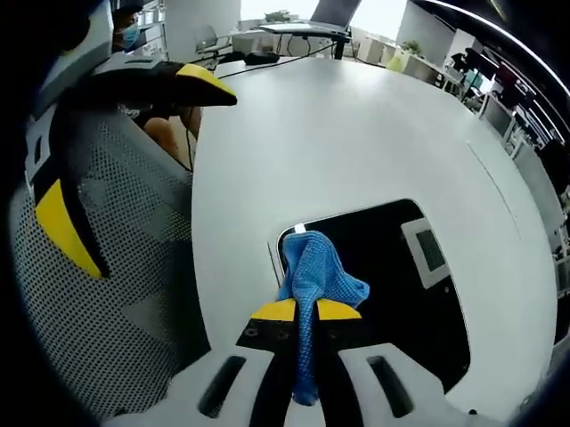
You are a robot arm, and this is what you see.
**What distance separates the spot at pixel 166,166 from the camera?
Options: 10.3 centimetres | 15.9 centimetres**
15.9 centimetres

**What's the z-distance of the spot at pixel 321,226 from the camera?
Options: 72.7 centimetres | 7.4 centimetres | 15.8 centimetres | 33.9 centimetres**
15.8 centimetres

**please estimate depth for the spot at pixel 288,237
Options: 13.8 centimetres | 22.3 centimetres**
13.8 centimetres

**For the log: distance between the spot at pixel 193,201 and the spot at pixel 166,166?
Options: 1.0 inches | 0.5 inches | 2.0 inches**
2.0 inches

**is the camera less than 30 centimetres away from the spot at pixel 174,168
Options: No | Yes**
Yes

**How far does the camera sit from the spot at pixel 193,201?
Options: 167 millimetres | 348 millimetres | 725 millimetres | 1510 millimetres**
167 millimetres

